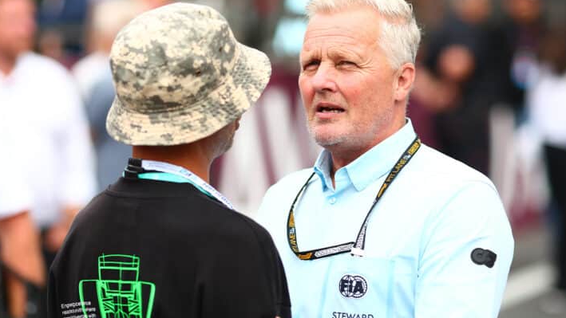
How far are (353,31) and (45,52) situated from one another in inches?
656

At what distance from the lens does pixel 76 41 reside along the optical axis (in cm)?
2431

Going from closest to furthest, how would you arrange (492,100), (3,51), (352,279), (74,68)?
(352,279), (3,51), (74,68), (492,100)

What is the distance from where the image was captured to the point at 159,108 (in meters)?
5.71

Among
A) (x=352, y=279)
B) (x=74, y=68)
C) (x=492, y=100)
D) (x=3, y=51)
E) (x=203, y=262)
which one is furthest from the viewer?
(x=492, y=100)

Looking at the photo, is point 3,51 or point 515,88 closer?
point 3,51

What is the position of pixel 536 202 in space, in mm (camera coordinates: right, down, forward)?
(2917, 495, 28015)

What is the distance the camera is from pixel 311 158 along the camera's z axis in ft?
74.6

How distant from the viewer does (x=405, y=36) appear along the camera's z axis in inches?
270

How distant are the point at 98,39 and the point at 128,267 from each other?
10.7 m

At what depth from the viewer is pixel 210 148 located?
19.3 ft

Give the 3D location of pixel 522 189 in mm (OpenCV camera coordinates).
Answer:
(2630, 333, 26781)

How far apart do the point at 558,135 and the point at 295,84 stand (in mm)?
2982

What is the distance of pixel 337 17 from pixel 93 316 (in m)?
1.46

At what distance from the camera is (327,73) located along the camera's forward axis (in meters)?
6.82

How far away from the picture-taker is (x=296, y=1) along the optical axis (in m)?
24.2

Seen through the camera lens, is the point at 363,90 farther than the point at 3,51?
No

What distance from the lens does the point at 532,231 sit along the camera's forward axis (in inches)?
1077

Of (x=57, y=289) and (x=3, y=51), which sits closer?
(x=57, y=289)

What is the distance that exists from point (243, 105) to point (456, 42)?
56.5 ft

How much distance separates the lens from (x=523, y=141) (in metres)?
26.7

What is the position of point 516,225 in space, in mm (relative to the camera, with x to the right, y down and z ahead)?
(2553, 726, 26703)

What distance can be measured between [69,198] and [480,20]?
11241 mm
